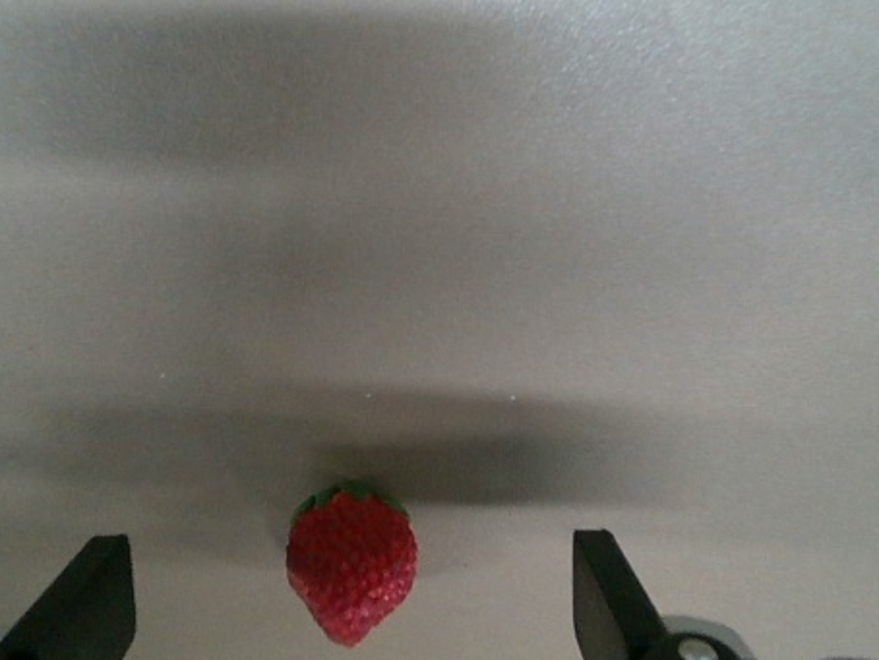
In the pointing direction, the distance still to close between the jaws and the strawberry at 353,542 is 1 cm.
